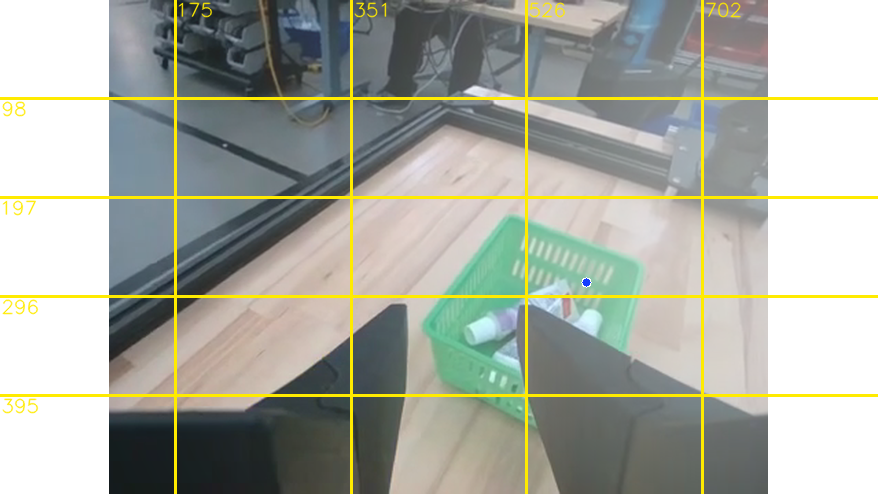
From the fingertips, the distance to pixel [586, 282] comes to 27.4 cm.
